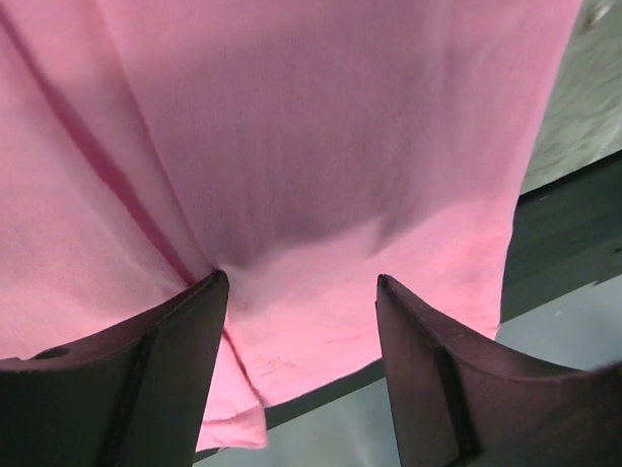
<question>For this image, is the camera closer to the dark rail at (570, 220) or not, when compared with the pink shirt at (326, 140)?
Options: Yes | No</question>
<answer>No</answer>
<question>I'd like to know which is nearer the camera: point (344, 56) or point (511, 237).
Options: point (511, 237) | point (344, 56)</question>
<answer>point (344, 56)</answer>
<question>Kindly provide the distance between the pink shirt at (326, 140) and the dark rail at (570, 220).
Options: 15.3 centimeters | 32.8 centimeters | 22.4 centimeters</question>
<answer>15.3 centimeters</answer>
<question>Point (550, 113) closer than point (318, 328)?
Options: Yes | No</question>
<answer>Yes</answer>
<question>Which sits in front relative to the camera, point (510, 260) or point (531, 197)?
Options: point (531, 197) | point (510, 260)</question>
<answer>point (531, 197)</answer>
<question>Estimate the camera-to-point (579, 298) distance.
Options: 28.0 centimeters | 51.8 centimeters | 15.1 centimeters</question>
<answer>28.0 centimeters</answer>
